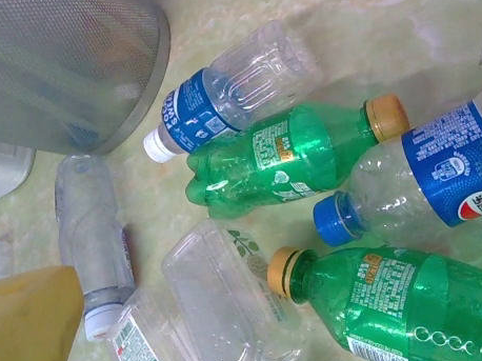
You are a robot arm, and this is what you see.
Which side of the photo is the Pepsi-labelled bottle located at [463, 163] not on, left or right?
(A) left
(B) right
A
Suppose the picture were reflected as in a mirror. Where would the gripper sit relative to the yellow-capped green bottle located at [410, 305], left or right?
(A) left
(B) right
B
